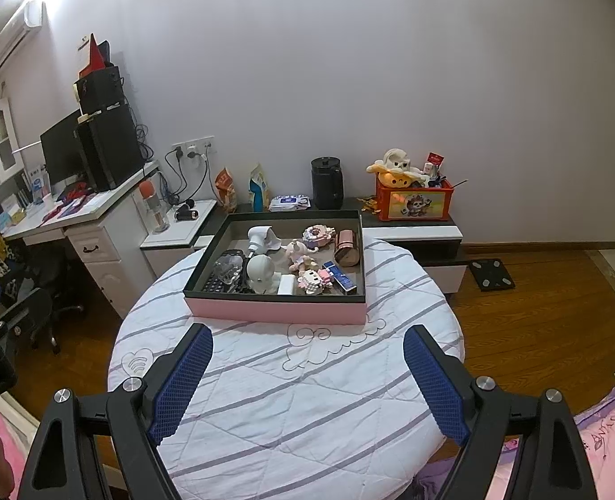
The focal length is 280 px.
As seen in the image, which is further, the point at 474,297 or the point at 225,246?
the point at 474,297

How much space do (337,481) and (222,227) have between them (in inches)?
19.25

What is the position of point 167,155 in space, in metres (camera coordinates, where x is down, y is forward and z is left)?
(-0.504, 1.259, 0.737)

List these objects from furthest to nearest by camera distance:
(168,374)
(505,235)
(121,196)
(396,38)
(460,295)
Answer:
(505,235), (460,295), (121,196), (396,38), (168,374)

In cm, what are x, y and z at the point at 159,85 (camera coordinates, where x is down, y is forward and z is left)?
(-82.1, 104.2, 73.2)

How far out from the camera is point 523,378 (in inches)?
32.78

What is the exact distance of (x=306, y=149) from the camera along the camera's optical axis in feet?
4.067

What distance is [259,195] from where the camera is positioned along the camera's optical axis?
1.226 metres

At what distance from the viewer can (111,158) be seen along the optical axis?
38.18 inches

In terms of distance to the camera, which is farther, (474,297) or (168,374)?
(474,297)

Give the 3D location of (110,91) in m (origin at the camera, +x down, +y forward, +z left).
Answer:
(-0.745, 0.876, 0.919)

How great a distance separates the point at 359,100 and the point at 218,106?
0.651m

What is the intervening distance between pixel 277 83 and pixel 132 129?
0.761 metres

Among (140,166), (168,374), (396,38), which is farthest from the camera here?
(140,166)

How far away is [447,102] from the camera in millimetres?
1033

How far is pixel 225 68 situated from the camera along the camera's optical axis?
101.1 centimetres

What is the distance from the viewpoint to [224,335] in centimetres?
39.2

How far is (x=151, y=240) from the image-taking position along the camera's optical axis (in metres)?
1.171

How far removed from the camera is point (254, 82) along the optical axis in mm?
1055

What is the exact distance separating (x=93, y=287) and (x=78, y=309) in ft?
0.908

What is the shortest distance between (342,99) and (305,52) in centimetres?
27.2

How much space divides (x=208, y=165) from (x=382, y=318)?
1209 mm

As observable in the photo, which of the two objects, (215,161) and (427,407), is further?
(215,161)
